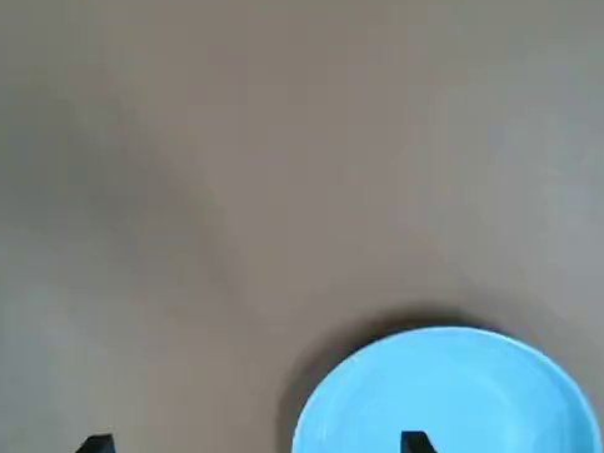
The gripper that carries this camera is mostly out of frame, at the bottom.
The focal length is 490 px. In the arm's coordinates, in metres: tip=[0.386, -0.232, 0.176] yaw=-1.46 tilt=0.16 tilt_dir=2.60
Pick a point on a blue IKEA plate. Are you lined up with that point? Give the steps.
Blue IKEA plate: at (510, 427)
Where the gripper would land: (302, 287)
Offset right in the image ≈ 0.143 m
Offset up in the image ≈ -0.095 m
Image right, in the arm's axes = (cos(yaw), sin(yaw)) = (cos(-1.46), sin(-1.46)) = (0.111, -0.994)
Image up, in the arm's axes = (-sin(yaw), cos(yaw)) = (0.994, 0.111)
Move = offset right * image right + offset up * image up = 0.143 * (0.111, -0.994) + (-0.095) * (0.994, 0.111) = (-0.079, -0.153) m
Goal = tip + move = (0.386, -0.232) + (-0.079, -0.153) = (0.307, -0.385) m
Distance to move = sqrt((-0.079)^2 + (-0.153)^2) = 0.172 m
Lined up (within 0.02 m)? 0.172 >= 0.02, so no
